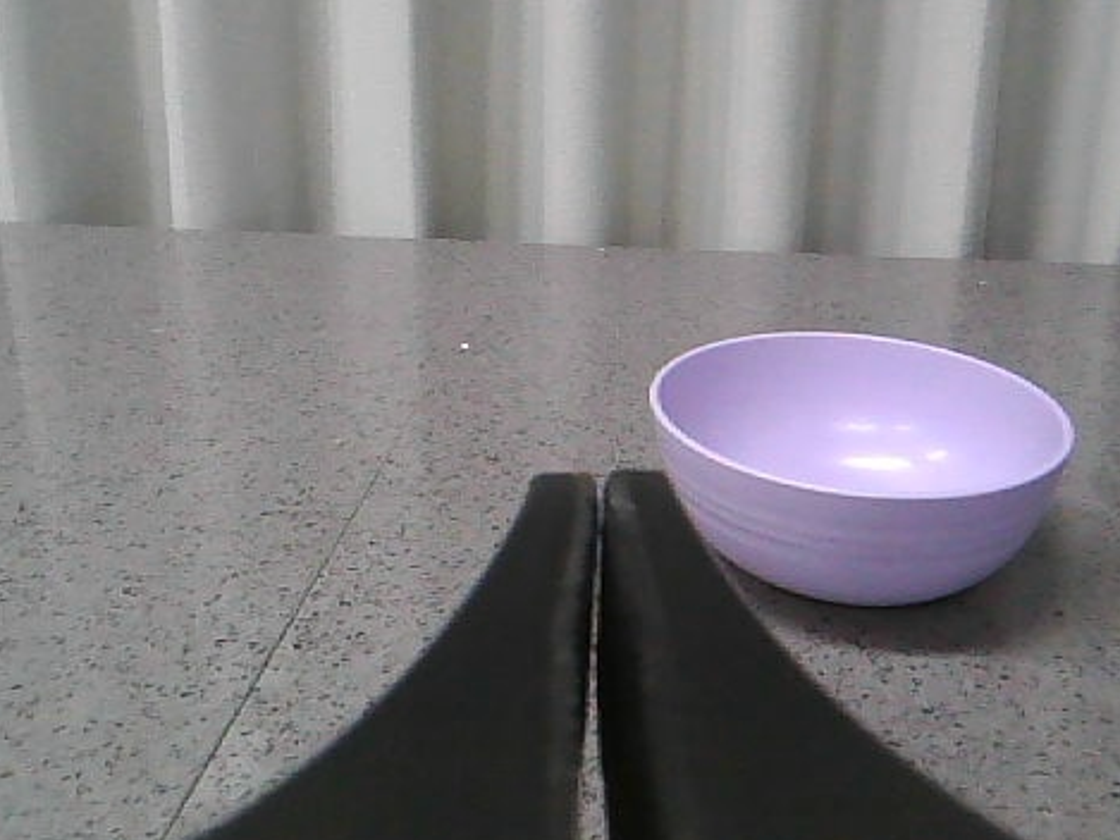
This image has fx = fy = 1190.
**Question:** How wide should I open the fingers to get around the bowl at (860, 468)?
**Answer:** My estimate is 11.5 centimeters.

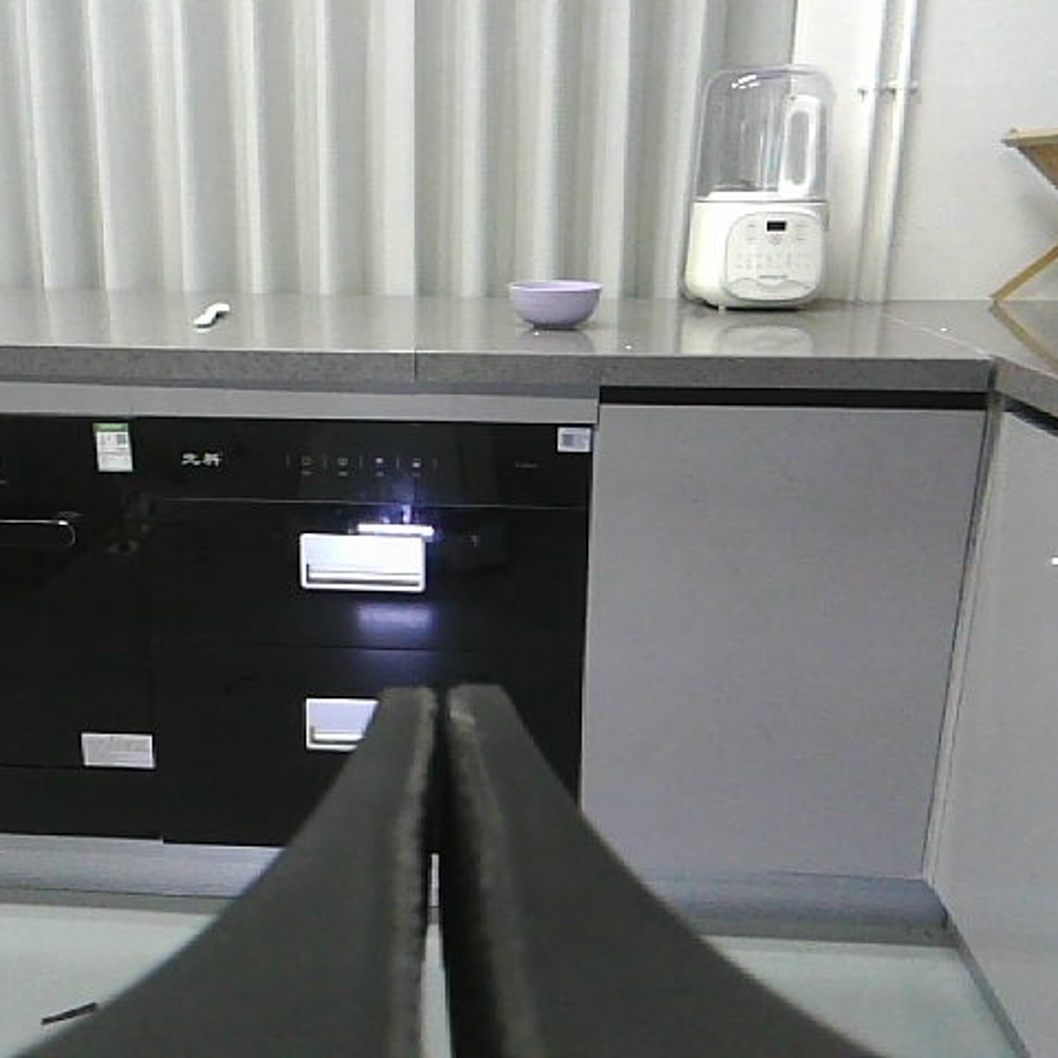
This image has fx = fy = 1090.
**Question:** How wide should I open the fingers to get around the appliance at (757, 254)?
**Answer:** My estimate is 21.3 centimeters.

